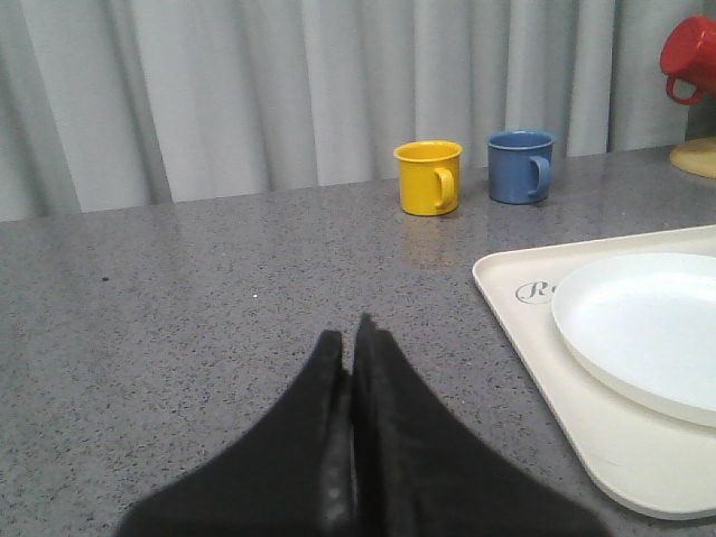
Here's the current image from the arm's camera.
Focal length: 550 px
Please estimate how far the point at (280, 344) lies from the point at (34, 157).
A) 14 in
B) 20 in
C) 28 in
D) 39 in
B
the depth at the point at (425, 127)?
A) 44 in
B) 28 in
B
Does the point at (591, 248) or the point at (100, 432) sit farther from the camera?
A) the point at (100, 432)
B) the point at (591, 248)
B
